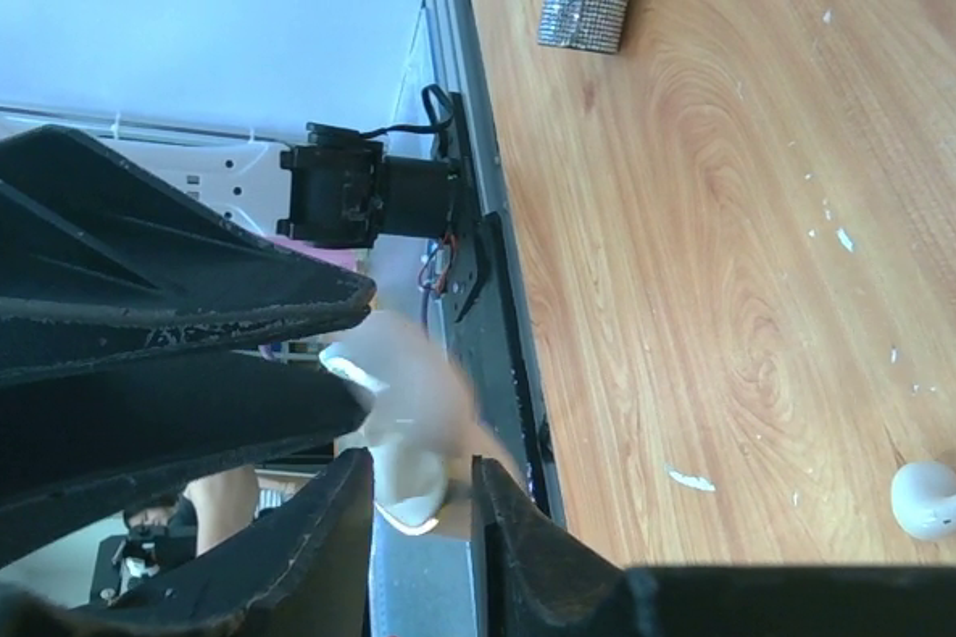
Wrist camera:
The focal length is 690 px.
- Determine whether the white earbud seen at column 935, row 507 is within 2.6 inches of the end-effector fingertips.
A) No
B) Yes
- A)
